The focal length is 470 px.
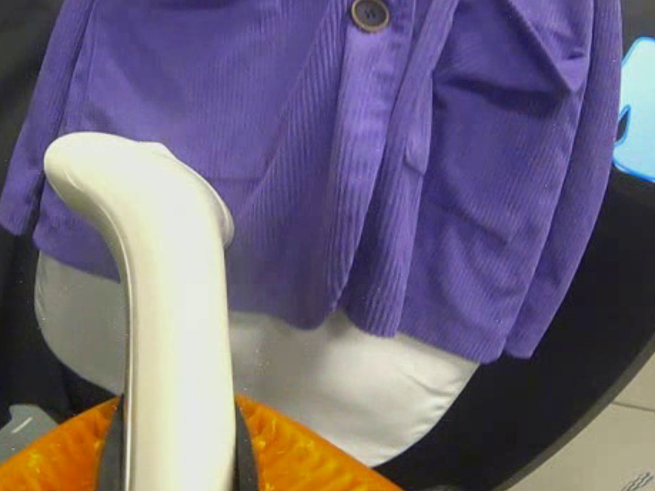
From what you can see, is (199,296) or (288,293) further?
(288,293)

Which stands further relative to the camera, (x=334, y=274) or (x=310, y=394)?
(x=310, y=394)

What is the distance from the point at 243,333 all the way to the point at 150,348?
0.177 m

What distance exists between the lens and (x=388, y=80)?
8.80 inches

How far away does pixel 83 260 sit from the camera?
0.941ft

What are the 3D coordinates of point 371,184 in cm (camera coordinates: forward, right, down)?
(21.7, 2.1, -3.1)

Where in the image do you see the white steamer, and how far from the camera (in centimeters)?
(163, 353), 11.7 centimeters

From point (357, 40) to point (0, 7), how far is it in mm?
731

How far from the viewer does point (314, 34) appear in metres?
0.242

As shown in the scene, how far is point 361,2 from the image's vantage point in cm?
22.3

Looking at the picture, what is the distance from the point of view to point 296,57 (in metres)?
0.247

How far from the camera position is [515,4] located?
0.220 m

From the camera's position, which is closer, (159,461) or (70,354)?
(159,461)

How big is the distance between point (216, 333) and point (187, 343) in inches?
0.41

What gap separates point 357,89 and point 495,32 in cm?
9.2

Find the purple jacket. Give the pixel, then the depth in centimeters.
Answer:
(334, 67), 23.6 centimeters

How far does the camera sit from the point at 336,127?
0.228 m

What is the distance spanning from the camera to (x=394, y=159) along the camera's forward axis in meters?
0.224

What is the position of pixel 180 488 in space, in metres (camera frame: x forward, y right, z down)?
(0.095, -0.029, 0.068)
